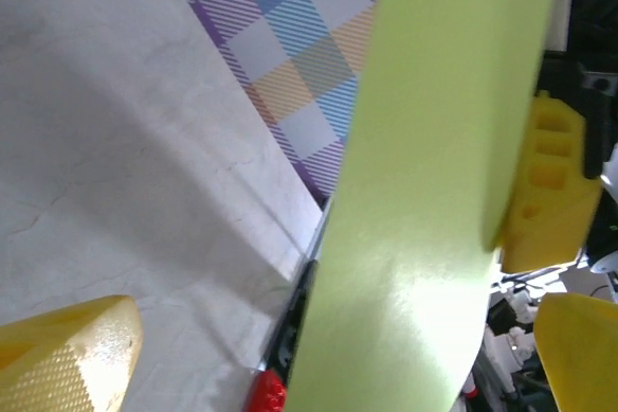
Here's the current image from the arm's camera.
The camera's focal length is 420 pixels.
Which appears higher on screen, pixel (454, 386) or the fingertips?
The fingertips are higher in the image.

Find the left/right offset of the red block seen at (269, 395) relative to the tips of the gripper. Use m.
Probably 0.061 metres to the left.

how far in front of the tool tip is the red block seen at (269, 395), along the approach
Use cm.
Something like 18.8 centimetres.

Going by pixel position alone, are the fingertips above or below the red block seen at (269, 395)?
The fingertips appear above the red block seen at (269, 395) in the 2D image.

